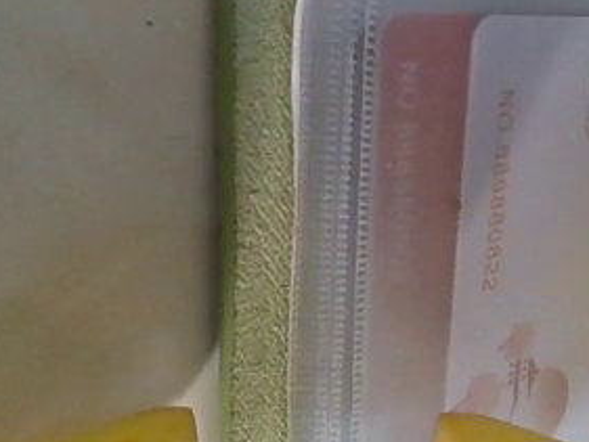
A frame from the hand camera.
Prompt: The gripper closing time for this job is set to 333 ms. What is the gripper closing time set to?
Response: The gripper closing time is set to 333 ms.

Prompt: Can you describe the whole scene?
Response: This is a close-up view with yellow gripper tips at the bottom edge. On the right, a reddish card and a pale card with printed numbers lie by a clear strip with ridged edges. A fuzzy green strip runs down the middle, and a plain grey-beige surface with a rounded corner fills the left.

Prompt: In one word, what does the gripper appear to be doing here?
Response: Grasping

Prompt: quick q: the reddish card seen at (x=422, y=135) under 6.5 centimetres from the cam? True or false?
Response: False.

